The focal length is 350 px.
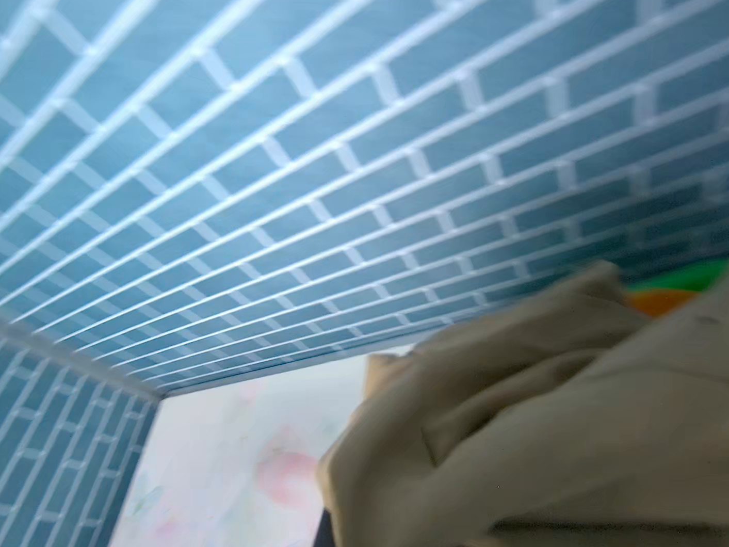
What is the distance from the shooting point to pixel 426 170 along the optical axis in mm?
375

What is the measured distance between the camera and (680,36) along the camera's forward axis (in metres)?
0.27

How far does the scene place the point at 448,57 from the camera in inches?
11.67

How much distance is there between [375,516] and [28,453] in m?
0.91

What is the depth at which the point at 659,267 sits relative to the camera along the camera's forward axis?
1.455ft

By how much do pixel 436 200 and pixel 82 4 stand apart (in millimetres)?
353

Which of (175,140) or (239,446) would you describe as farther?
(239,446)

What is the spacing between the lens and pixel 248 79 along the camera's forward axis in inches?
12.48

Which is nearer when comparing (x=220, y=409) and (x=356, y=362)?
(x=356, y=362)

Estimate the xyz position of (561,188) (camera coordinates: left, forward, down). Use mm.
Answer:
(-199, 373, -80)

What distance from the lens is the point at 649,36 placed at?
274 millimetres

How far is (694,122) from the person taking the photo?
31.3 cm

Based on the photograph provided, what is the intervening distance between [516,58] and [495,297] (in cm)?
30.3

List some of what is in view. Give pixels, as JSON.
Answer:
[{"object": "tan shorts", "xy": [594, 433]}]

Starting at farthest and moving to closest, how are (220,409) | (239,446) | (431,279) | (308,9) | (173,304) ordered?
(220,409) > (239,446) > (173,304) > (431,279) > (308,9)

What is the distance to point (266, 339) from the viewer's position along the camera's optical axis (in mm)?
652

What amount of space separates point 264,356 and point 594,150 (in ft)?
2.00

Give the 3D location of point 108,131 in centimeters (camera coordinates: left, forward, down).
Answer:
(26.8, 35.8, -13.8)
